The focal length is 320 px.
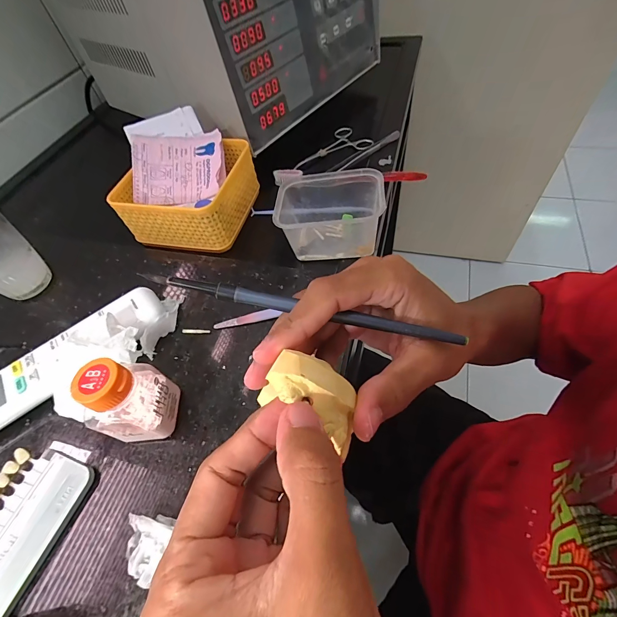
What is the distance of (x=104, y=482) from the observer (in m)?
0.23

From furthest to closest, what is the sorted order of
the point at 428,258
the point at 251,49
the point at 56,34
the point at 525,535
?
1. the point at 428,258
2. the point at 56,34
3. the point at 251,49
4. the point at 525,535

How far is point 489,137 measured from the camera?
0.89 meters

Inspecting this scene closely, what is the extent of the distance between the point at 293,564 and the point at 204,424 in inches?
6.66

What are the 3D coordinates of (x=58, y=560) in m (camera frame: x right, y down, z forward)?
(-0.156, 0.157, 0.201)

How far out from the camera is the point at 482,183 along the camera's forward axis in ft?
3.35

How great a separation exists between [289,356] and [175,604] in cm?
8.4

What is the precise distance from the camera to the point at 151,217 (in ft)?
1.15

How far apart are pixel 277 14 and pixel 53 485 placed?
525 mm

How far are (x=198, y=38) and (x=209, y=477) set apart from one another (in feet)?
1.41

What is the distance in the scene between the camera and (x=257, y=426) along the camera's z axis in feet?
0.43

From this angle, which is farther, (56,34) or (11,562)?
(56,34)

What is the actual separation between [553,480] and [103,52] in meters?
0.78

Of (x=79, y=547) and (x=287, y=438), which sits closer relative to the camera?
(x=287, y=438)

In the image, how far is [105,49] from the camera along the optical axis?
46.7cm

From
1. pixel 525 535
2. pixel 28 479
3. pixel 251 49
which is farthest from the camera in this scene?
pixel 251 49

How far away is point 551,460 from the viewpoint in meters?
0.32

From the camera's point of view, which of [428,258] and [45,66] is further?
[428,258]

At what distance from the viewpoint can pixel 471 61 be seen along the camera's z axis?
673 millimetres

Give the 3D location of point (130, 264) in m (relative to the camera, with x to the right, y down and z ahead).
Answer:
(-0.193, -0.048, 0.350)

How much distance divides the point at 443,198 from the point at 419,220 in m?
0.11

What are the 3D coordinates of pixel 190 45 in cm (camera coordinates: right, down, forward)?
(-13.2, -29.6, 36.3)

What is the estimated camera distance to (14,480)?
0.23 metres
